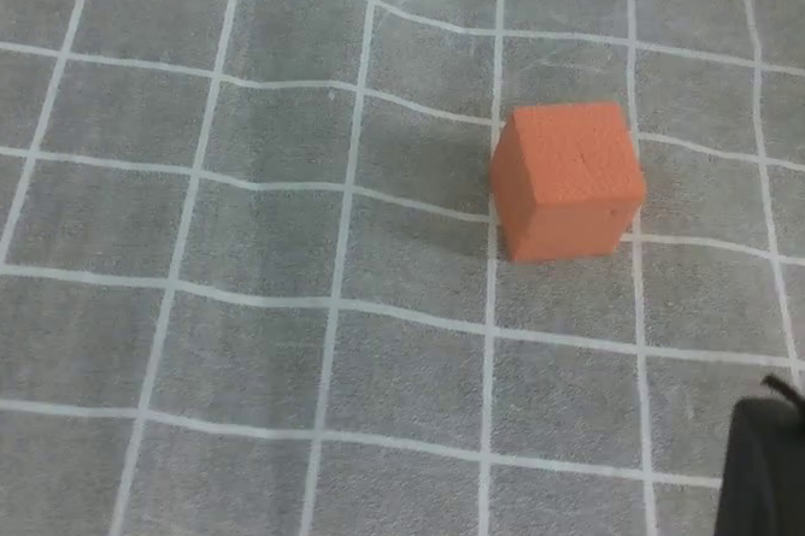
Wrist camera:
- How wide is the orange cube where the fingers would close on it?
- 4.7 cm
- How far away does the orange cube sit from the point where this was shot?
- 31.8 cm
